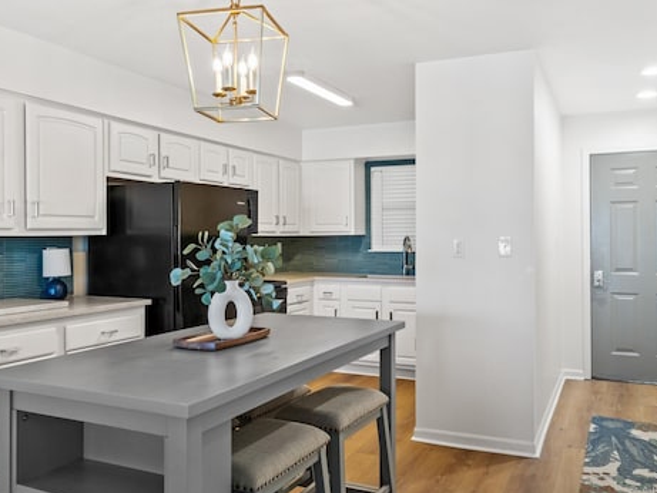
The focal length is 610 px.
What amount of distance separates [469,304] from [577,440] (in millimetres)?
1107

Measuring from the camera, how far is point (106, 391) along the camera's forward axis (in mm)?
1611

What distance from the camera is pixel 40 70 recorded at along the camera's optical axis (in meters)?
3.40

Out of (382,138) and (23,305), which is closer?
(23,305)

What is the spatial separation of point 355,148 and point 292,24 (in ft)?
9.12

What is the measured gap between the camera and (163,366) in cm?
191

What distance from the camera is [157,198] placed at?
3800 millimetres

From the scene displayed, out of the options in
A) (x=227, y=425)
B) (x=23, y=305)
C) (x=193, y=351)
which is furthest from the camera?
(x=23, y=305)

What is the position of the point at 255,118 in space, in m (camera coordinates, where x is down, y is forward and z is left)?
(-0.47, 2.22, 0.26)

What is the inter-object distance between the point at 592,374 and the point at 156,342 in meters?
4.27

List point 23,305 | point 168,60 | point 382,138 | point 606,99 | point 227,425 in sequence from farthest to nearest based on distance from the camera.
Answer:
1. point 382,138
2. point 606,99
3. point 168,60
4. point 23,305
5. point 227,425

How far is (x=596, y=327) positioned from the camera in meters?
5.28

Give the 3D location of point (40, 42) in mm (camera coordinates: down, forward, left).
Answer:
(-1134, 3395, 1593)

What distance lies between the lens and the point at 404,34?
10.7 feet

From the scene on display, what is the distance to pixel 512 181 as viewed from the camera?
11.5 feet

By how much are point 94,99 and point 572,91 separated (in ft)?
10.9

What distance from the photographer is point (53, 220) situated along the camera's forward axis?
3.49 metres

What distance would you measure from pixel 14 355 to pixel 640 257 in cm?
471

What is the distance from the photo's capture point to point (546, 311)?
13.5ft

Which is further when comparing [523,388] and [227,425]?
[523,388]

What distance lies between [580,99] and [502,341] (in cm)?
225

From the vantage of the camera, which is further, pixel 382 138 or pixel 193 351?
pixel 382 138

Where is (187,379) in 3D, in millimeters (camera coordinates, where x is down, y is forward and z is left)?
(374, 1731, 396)
